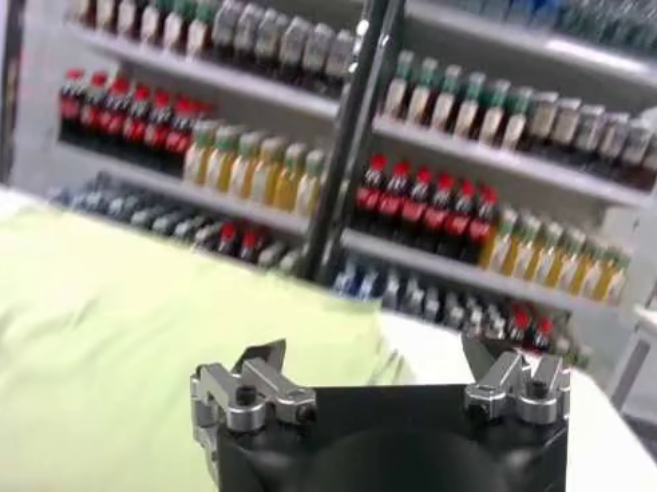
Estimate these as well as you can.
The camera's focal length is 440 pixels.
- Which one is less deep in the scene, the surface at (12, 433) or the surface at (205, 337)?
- The surface at (12, 433)
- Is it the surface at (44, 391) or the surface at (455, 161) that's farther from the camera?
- The surface at (455, 161)
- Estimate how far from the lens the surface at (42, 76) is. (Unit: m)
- 1.437 metres
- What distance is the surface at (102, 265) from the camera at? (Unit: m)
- 0.435 metres
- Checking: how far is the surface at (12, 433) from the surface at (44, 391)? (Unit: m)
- 0.034 metres
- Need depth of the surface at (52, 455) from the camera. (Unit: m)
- 0.248 metres
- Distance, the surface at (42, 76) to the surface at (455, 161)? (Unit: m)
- 1.289 metres
